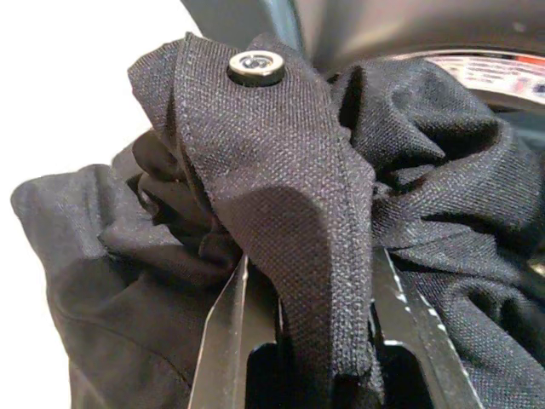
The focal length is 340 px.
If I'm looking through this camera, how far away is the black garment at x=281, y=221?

About 7.7 centimetres.

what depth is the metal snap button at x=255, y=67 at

About 9.2 centimetres.

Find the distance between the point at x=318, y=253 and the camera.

About 7.3 centimetres.

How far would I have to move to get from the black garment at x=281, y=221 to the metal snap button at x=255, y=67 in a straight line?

About 4.5 centimetres.

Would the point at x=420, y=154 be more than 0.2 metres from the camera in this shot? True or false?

False.

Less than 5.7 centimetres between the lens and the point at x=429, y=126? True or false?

False.

